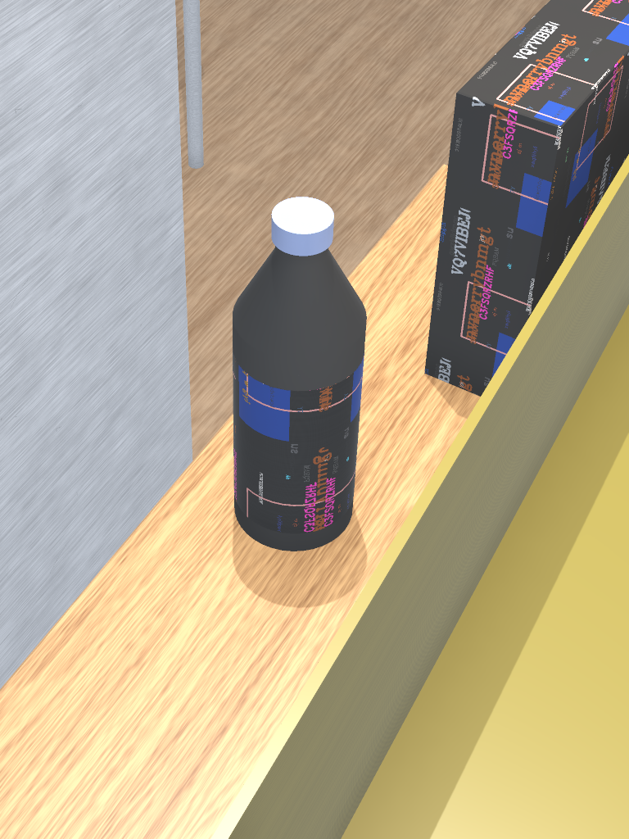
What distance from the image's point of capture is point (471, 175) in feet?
2.681

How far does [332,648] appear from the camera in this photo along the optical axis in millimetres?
566

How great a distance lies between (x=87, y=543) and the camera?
134.9 cm

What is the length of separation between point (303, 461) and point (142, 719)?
156mm

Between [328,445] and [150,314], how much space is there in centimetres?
56.0

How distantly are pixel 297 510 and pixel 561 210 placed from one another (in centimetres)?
22.7

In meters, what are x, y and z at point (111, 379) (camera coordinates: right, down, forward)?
(-0.177, -0.035, 1.276)

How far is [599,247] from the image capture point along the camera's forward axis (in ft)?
2.614

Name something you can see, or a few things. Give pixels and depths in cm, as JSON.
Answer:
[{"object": "bottle", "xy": [297, 386], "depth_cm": 73.5}]

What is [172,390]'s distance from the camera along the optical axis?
1.397 m

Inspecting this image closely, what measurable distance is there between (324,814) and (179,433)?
0.835 m

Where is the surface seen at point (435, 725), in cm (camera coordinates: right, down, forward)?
(6.1, 15.4, 74.0)

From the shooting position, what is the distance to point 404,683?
2.319ft

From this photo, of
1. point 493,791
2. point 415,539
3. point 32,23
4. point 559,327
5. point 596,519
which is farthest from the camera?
point 32,23

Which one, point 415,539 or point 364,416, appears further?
point 364,416

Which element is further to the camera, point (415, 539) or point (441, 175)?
point (441, 175)

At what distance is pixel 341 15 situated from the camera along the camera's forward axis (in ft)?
10.146

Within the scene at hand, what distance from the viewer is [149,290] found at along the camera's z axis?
1.280 m
